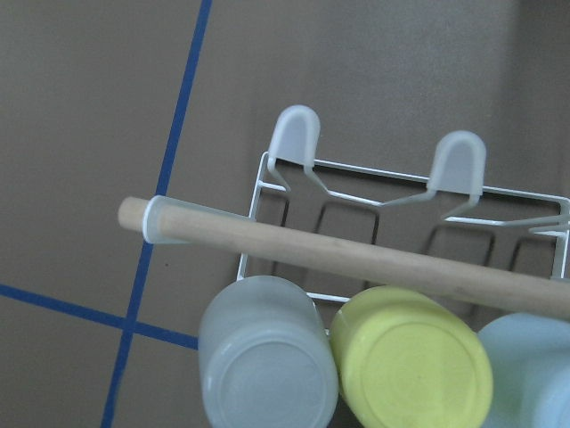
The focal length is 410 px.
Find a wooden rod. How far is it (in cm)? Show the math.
Pixel: (505, 290)
Endpoints: (362, 278), (368, 244)
Size in the image = √((368 − 362)² + (278 − 244)²) = 35 px
Real size ≈ 1.3 cm
Depth = focal length × real size / size in the image = 410 × 1.3 / 35 = 15.2 cm
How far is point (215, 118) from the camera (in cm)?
35.3
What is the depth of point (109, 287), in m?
0.355
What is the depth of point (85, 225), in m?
0.365
